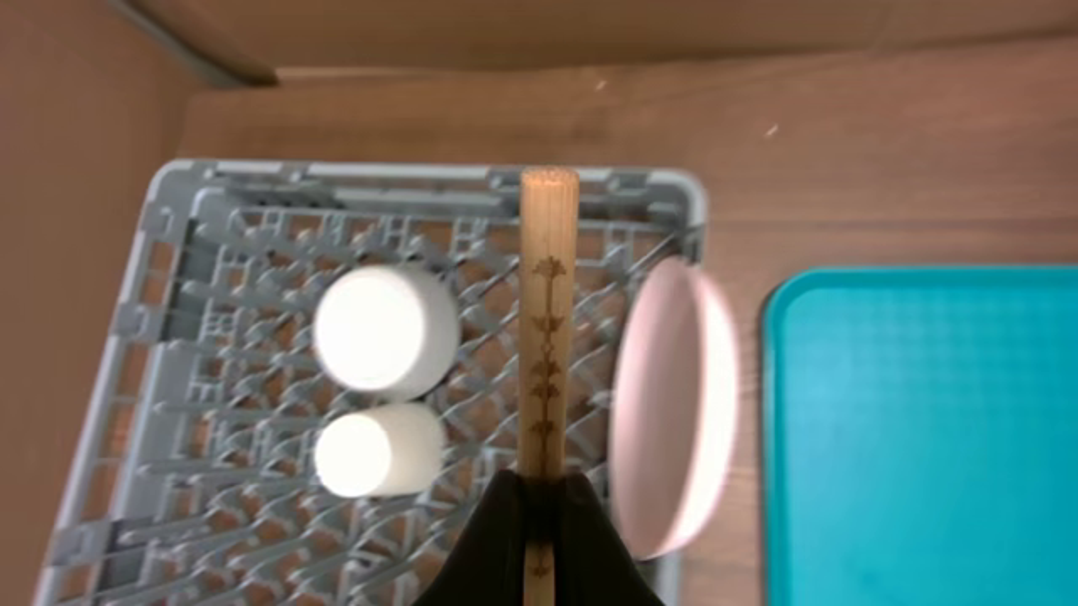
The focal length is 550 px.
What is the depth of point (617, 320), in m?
0.476
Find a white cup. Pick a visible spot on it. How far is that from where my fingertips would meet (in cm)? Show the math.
Where the fingertips would meet: pixel (534, 498), depth ≈ 9.5 cm
White cup: pixel (388, 325), depth ≈ 41.8 cm
Forward = object depth − fingertip depth = 41.8 − 9.5 = 32.3 cm
Right of the fingertips ≈ -11.5 cm
Down from the fingertips ≈ -1.7 cm
Straight-line distance = √(forward² + right² + down²) = √(32.3² + (-11.5)² + (-1.7)²) = 34.3 cm
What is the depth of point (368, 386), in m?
0.418
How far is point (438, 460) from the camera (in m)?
0.453
